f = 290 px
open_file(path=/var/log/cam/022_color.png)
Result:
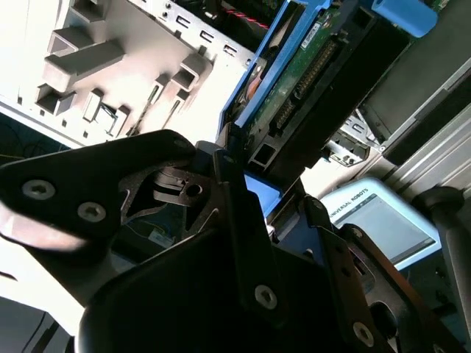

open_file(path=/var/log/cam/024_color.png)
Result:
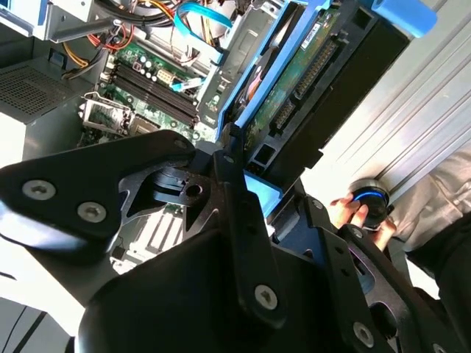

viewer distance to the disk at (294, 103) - 11.8 centimeters
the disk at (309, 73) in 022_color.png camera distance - 11.3 centimeters
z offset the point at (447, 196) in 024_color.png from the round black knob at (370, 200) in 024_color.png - 22.8 centimeters
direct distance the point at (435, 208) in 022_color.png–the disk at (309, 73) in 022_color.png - 49.6 centimeters
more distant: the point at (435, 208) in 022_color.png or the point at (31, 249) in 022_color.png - The point at (435, 208) in 022_color.png
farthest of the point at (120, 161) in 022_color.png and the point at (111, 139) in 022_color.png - The point at (111, 139) in 022_color.png
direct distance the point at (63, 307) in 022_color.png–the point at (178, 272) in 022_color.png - 2.6 centimeters
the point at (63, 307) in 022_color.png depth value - 6.5 centimeters
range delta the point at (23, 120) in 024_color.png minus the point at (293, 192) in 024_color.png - 18.9 centimeters
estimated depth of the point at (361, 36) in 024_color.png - 9.9 centimeters
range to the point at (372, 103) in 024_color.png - 42.1 centimeters
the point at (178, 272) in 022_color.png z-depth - 7.0 centimeters
